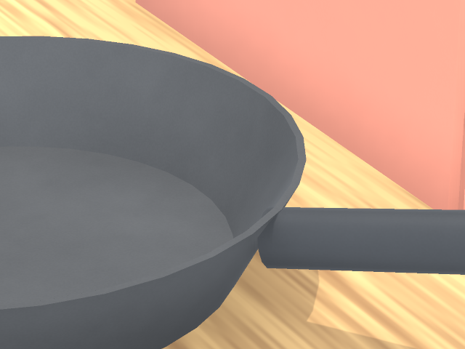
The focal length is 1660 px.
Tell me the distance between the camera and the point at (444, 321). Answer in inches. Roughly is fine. About 23 inches
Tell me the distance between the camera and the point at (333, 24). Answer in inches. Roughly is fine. About 28 inches
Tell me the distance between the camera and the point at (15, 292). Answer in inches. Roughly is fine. About 24 inches
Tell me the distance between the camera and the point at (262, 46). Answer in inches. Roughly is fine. About 31 inches
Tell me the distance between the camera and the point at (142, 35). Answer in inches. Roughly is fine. About 34 inches
